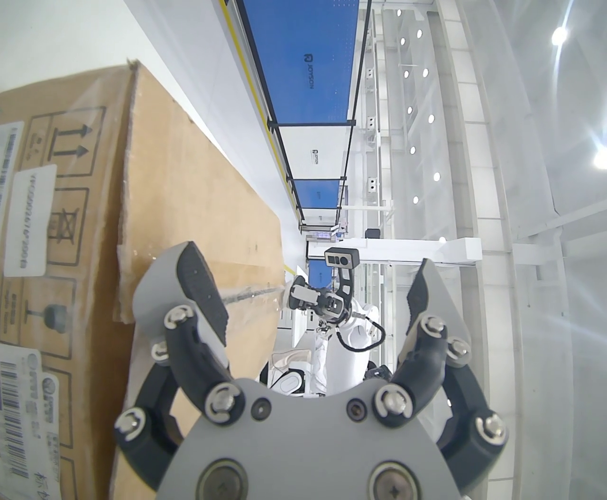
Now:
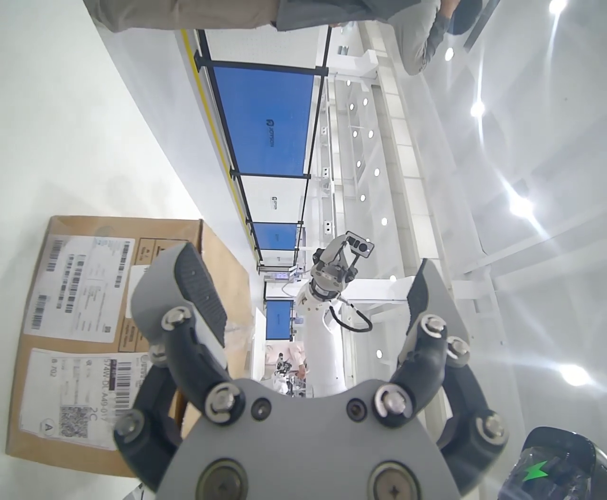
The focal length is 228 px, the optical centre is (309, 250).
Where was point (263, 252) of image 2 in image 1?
[305, 211]
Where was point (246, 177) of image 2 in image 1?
[285, 128]
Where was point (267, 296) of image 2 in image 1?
[310, 255]
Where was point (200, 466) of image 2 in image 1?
on the gripper
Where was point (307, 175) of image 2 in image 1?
[352, 121]
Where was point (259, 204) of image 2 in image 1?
[299, 159]
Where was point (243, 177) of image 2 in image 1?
[281, 128]
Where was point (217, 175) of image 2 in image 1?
[255, 129]
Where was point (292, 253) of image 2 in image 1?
[334, 211]
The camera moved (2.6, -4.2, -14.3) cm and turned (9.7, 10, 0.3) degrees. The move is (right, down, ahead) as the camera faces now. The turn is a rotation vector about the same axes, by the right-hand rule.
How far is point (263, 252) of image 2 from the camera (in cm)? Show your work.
Same point in image 1: (305, 211)
Lens distortion: small
Without the rotation = (305, 211) rotated by (-9.7, -10, -0.3) degrees = (265, 250)
Parallax in x = 265 - 263 = 2 px, too small to triangulate
Depth by eye ~ 551.4 cm
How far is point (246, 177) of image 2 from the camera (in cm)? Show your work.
Same point in image 1: (285, 128)
Lens distortion: small
Without the rotation = (285, 128) rotated by (-9.7, -10, -0.3) degrees = (246, 171)
Parallax in y = 171 - 177 = -6 px, too small to triangulate
Depth by eye ~ 321.8 cm
